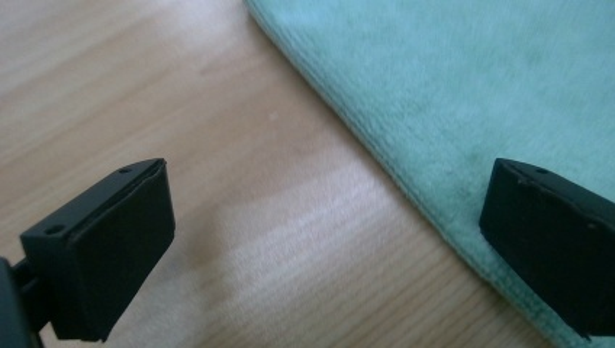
is the camera less than 0.03 m away from point (572, 242)
No
Which one is more in the foreground, point (354, 171) or point (534, 318)?
From the camera's viewpoint, the closer of point (354, 171) and point (534, 318) is point (534, 318).
point (580, 129) or point (134, 216) nearer to camera
Out of point (580, 129) and point (134, 216), closest to the camera is point (134, 216).
Please determine how far apart point (406, 225) and point (134, 216) are.
The straight-line distance between point (406, 225) and point (134, 216) is 0.077 m.
Check: point (234, 203) nearer than 0.07 m to camera?
No
